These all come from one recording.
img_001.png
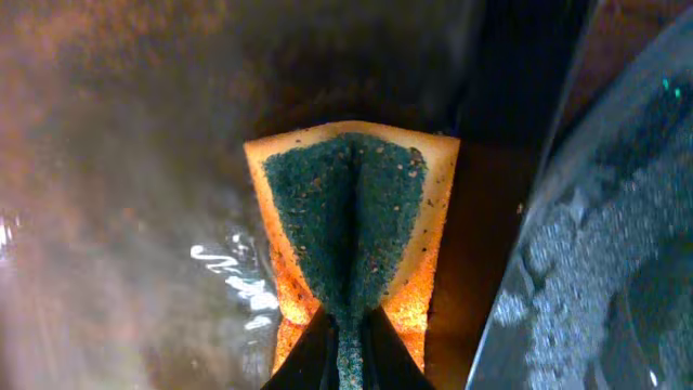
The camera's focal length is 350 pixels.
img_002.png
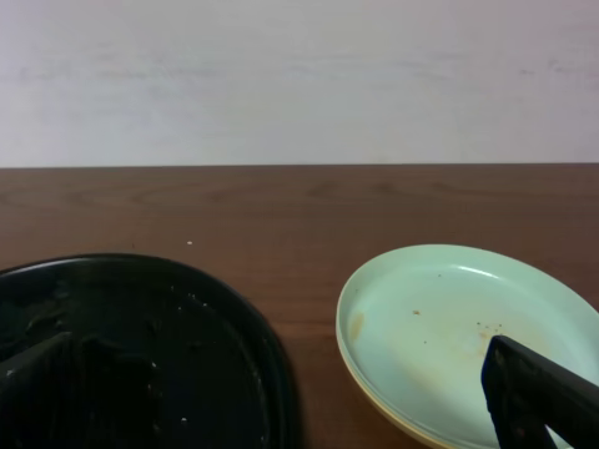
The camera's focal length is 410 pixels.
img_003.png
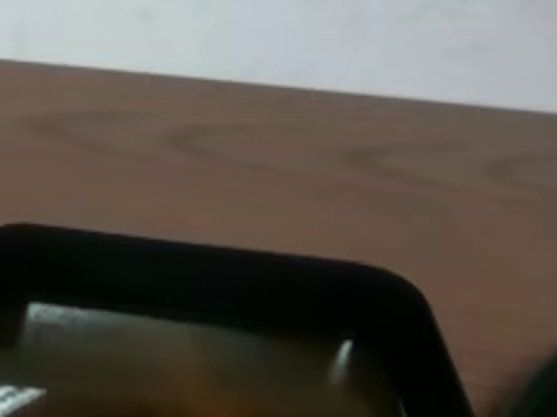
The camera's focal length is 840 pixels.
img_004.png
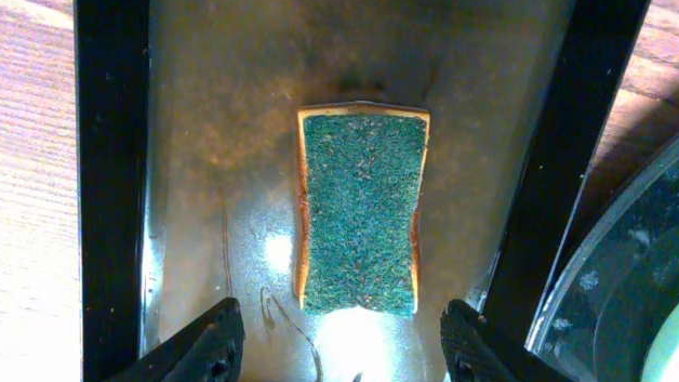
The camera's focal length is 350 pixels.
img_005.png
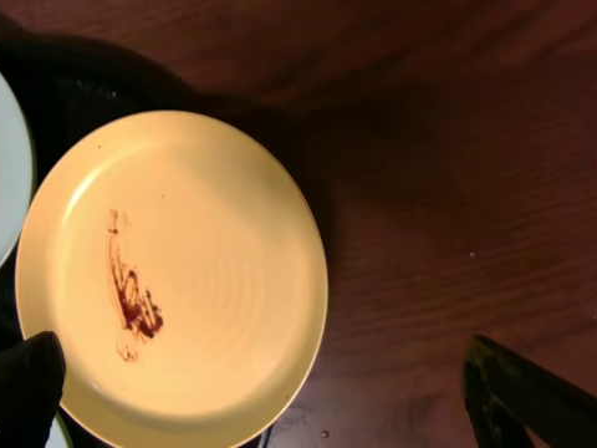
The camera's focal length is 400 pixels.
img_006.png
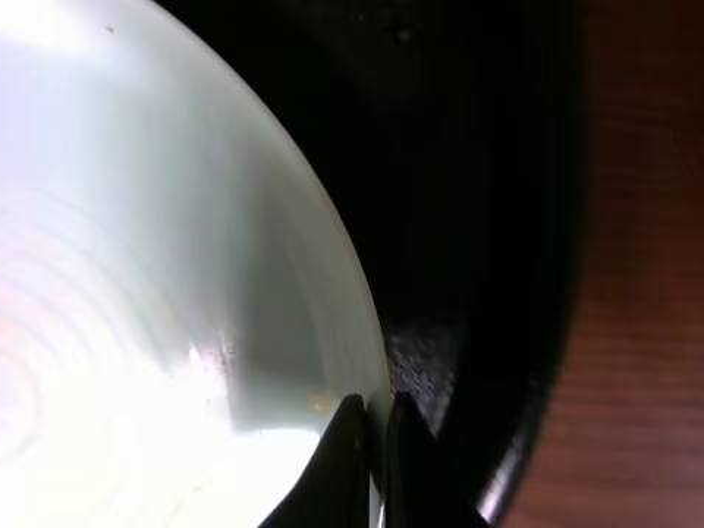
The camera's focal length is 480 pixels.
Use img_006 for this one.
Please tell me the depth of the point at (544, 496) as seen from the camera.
approx. 12.6 cm

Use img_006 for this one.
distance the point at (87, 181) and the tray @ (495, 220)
approx. 9.4 cm

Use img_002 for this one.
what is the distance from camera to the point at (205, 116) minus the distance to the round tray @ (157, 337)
approx. 26.5 cm

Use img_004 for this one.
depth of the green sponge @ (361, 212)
approx. 13.9 cm

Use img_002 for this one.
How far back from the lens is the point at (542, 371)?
approx. 8.1 cm

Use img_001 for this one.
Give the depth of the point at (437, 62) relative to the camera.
approx. 9.7 cm

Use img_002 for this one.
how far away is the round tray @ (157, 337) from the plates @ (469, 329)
approx. 24.9 cm

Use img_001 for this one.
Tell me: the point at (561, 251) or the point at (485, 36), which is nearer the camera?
the point at (485, 36)

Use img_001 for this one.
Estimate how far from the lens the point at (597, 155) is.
approx. 10.5 cm

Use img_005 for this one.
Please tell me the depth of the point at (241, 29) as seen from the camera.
approx. 24.4 cm

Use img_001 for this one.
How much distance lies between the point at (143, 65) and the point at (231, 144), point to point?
approx. 3.1 cm

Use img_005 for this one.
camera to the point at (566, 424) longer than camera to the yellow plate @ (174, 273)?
nope

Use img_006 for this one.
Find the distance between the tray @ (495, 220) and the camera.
approx. 11.5 cm

